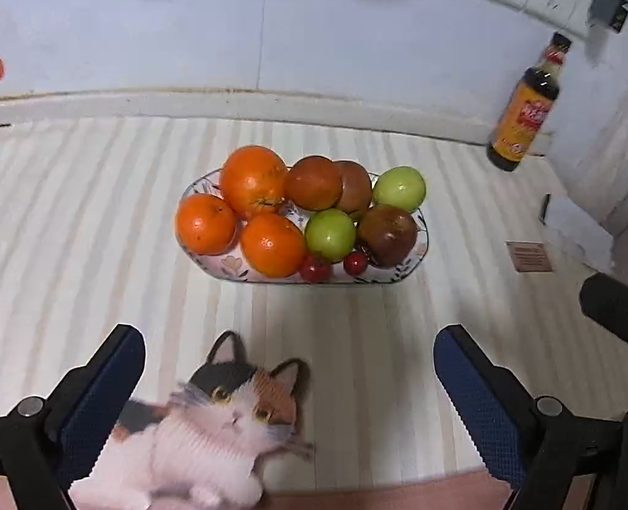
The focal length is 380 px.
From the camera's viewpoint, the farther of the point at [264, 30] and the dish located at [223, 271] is the point at [264, 30].
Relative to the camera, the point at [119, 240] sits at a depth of 37.2cm.
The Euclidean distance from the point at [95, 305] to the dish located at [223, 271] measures 13.8cm.
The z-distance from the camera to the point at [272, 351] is 33.9cm.
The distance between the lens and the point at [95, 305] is 32.6cm.
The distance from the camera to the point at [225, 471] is 27.0cm.
